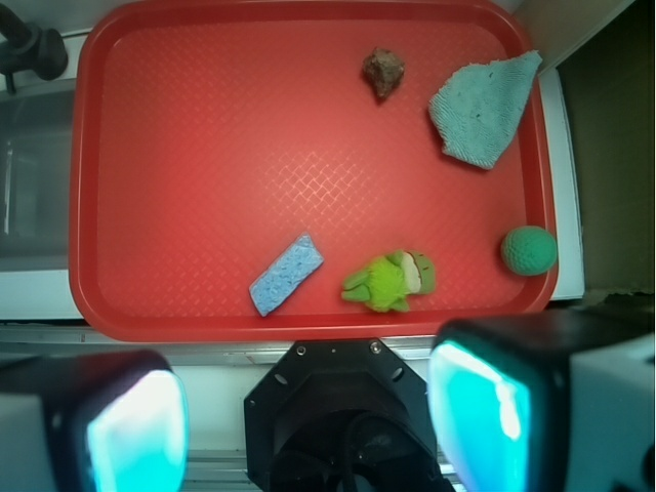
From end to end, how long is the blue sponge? 6.8cm.
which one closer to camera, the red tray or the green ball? The green ball.
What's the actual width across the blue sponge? 2.7cm.
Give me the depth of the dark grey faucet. 26.3cm.
